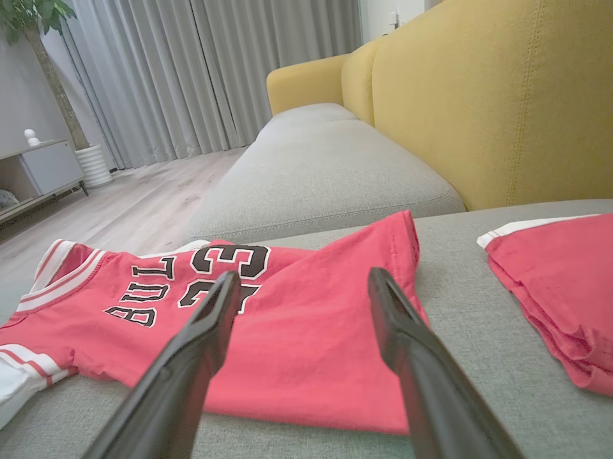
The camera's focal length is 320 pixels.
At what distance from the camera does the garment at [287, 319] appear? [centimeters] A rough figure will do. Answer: Roughly 24cm.
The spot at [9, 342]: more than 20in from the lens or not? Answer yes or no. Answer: No.
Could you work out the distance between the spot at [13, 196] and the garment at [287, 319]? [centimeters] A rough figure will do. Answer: Roughly 295cm.
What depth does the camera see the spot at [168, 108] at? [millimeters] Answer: Roughly 3550mm.
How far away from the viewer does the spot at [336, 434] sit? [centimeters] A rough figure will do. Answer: Roughly 16cm.
